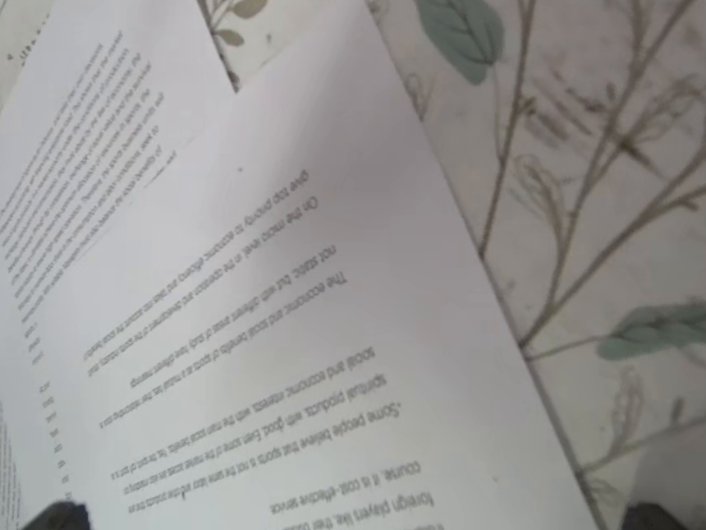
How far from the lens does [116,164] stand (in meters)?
0.200

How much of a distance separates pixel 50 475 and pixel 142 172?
5.85 inches

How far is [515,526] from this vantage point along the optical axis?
0.380ft

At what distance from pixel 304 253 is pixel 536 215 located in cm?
6.3

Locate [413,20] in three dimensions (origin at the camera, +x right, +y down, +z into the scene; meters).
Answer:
(0.013, -0.051, 0.118)

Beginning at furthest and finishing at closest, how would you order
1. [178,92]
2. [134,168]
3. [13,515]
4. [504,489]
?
1. [13,515]
2. [134,168]
3. [178,92]
4. [504,489]

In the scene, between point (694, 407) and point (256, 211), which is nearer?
point (694, 407)

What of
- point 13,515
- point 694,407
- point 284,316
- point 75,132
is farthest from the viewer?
point 13,515

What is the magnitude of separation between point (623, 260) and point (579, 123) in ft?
0.080

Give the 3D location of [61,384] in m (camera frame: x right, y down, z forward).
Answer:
(-0.125, 0.047, 0.242)

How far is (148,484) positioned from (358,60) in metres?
0.159

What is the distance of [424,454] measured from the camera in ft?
0.420

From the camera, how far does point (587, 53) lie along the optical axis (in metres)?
0.097

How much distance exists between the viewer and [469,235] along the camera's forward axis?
0.379 ft

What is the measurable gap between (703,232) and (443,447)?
0.067 m

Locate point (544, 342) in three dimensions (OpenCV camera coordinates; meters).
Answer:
(0.037, 0.014, 0.108)

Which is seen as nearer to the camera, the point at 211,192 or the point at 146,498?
the point at 211,192

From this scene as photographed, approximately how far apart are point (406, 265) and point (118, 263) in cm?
12.5

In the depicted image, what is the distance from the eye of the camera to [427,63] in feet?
0.385

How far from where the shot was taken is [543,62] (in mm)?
102

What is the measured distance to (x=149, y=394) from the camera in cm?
19.8

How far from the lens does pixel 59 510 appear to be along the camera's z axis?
9.2 centimetres

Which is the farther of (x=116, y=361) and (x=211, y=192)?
(x=116, y=361)
